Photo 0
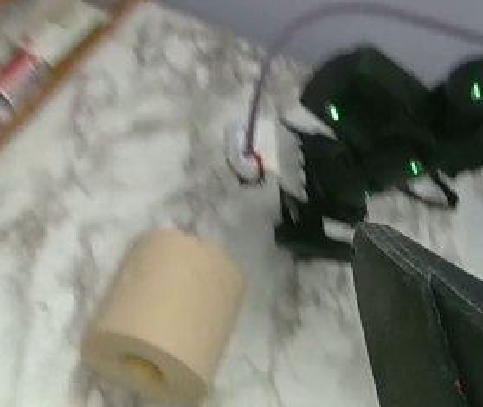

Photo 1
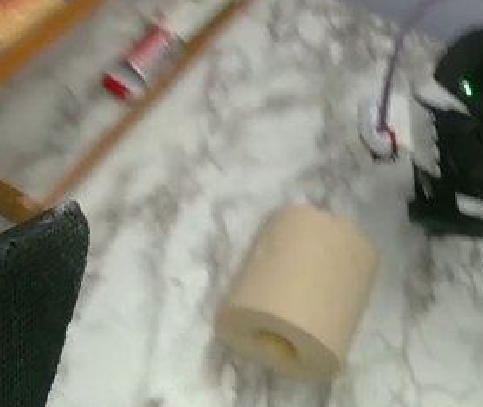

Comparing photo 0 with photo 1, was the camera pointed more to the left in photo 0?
No
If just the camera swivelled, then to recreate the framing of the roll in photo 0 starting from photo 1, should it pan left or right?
Right
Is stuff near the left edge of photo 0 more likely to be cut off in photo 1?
No
